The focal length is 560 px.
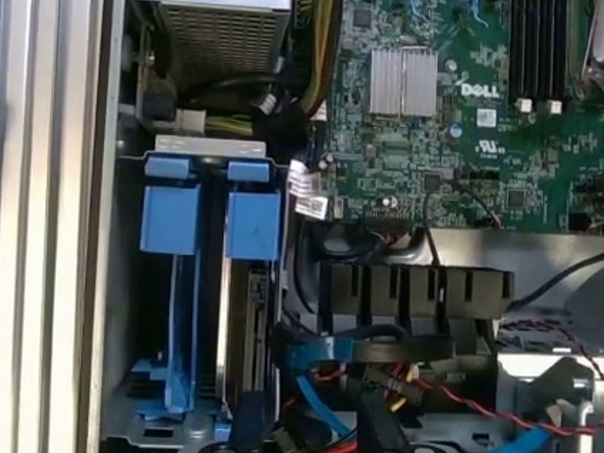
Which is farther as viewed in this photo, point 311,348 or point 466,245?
point 466,245

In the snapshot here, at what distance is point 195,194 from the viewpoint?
0.723ft

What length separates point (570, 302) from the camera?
1.149 feet

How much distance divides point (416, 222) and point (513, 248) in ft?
0.244

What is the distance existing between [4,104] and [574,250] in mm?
399

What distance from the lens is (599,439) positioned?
0.996 feet

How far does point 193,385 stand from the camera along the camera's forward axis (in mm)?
256

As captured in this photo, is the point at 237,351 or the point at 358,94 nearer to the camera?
the point at 237,351

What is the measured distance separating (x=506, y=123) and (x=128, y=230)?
0.263 metres

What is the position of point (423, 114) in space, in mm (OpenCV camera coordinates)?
(77, -72, 359)

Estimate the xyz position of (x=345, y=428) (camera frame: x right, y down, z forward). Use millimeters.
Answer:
(19, 92, 262)

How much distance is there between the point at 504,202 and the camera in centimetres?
37.7

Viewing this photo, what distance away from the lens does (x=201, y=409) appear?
254 mm

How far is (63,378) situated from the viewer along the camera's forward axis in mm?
372

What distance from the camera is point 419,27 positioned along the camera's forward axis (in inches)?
14.43

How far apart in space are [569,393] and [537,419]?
0.027m

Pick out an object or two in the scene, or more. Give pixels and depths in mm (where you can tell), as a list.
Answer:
- loose blue wire (316, 398)
- disk (241, 308): 230 mm

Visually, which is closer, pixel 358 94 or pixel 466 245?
pixel 358 94
